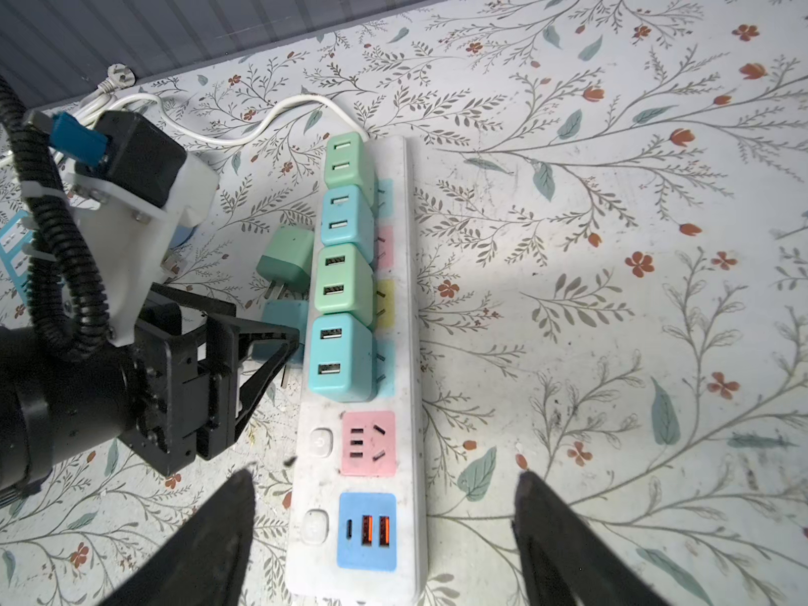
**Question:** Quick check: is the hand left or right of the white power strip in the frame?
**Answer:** Right.

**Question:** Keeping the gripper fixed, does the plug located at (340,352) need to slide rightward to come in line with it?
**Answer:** Yes.

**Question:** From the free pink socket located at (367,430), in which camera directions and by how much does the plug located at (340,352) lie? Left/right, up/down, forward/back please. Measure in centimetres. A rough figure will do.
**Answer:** 1 centimeter to the left, then 5 centimeters up, then 3 centimeters back.

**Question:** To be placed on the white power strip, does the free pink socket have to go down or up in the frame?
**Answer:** Down.

